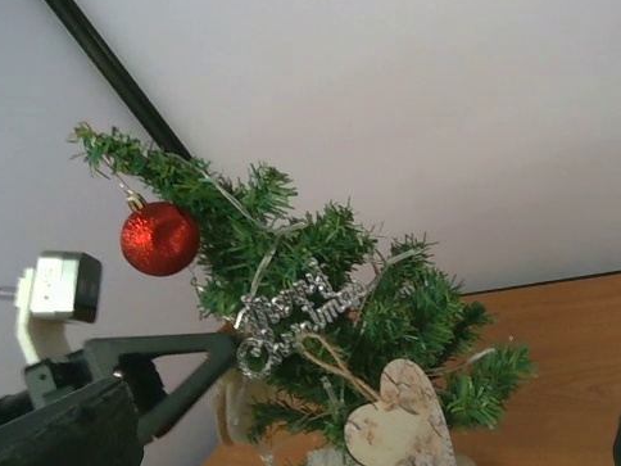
Question: How wide should I open the fingers to get around the ball at (159,234)?
Answer: 0.05 metres

